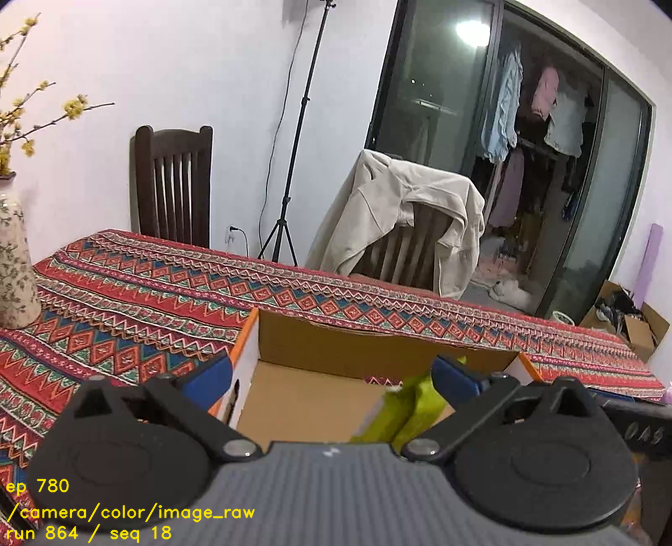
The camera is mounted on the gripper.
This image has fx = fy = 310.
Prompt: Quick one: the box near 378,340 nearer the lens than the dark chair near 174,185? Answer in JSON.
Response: {"estimate": true}

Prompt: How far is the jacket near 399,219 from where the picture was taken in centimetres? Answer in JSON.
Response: {"estimate_cm": 108.3}

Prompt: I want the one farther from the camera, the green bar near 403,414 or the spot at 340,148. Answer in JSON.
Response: {"estimate": "spot at 340,148"}

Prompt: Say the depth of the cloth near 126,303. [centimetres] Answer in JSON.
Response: {"estimate_cm": 37.6}

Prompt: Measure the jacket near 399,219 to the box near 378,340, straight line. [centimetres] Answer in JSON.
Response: {"estimate_cm": 82.4}

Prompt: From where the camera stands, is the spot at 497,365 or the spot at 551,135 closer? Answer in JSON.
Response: {"estimate": "spot at 497,365"}

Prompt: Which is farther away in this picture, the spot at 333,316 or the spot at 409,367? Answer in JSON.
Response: {"estimate": "spot at 333,316"}

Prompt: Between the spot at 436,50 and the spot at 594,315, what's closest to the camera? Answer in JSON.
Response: {"estimate": "spot at 436,50"}

